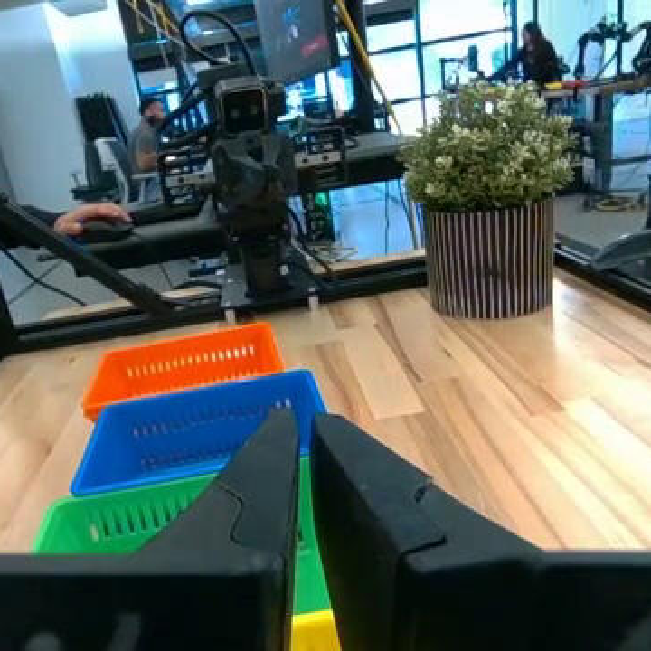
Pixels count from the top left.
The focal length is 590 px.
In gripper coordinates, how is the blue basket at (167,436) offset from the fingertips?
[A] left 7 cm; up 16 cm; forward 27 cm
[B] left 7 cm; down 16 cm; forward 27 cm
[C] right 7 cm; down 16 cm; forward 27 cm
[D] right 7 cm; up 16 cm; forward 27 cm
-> B
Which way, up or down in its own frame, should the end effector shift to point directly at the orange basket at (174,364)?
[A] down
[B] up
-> A
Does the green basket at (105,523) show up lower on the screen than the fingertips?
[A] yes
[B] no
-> A
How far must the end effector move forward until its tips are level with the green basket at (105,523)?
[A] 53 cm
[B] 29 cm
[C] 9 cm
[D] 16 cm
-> D
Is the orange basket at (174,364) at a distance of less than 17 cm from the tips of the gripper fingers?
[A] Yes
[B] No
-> B
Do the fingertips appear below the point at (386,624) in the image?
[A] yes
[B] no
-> B
